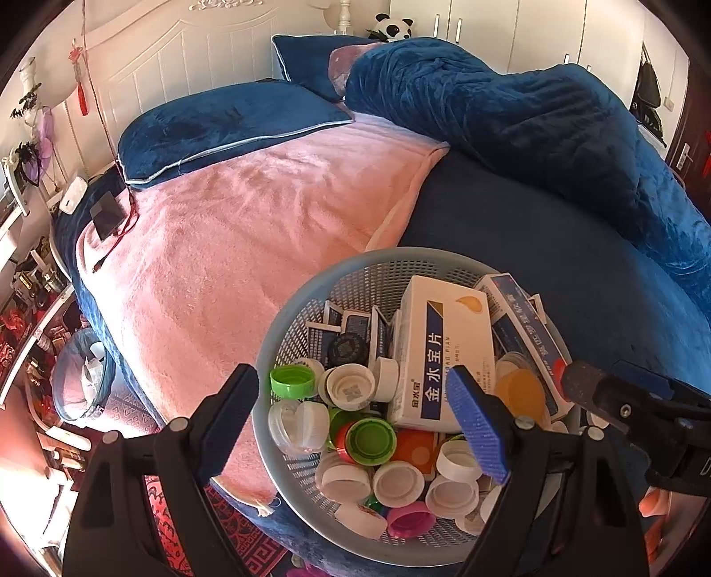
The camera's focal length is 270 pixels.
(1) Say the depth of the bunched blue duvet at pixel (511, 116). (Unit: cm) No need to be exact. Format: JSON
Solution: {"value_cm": 48}
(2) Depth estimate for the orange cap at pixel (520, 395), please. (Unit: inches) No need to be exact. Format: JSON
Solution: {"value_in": 5}
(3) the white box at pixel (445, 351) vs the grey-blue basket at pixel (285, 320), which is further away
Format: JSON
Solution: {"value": "grey-blue basket"}
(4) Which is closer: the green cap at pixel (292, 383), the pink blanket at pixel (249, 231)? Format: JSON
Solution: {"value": "green cap"}
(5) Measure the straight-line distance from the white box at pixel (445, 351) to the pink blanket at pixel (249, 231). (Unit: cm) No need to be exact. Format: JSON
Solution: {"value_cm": 32}
